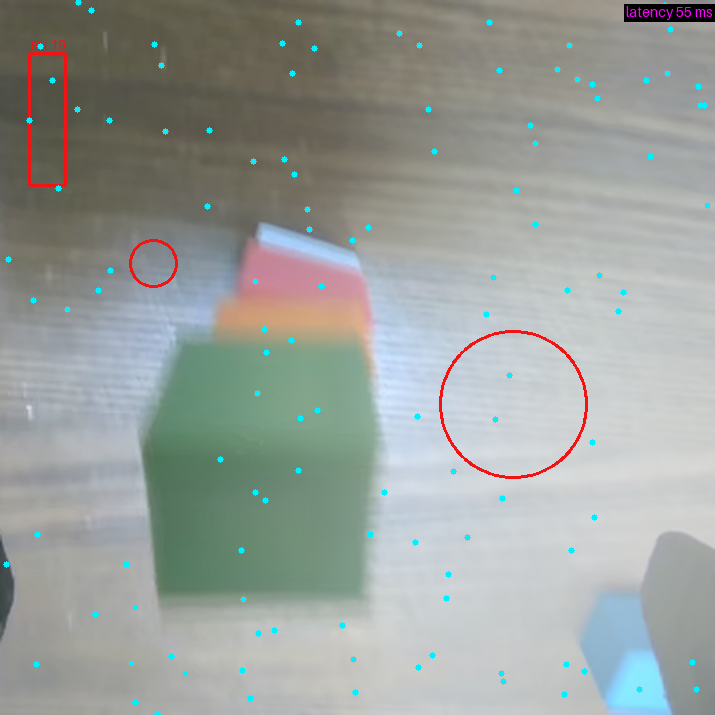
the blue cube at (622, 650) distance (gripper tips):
16 centimeters.
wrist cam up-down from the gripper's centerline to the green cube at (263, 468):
Up: 3 centimeters.
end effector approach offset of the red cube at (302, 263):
7 centimeters.
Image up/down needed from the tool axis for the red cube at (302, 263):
Up.
